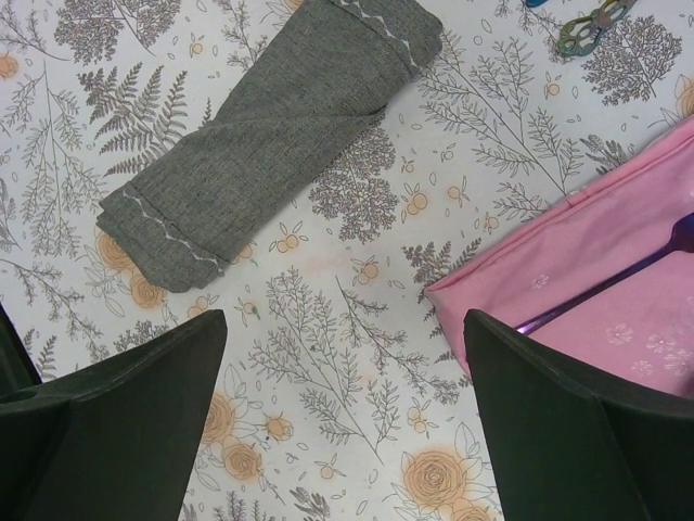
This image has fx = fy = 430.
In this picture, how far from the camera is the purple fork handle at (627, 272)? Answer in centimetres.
27.9
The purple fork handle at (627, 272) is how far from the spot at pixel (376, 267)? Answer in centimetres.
16.6
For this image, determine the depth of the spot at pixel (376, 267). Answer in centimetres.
30.3
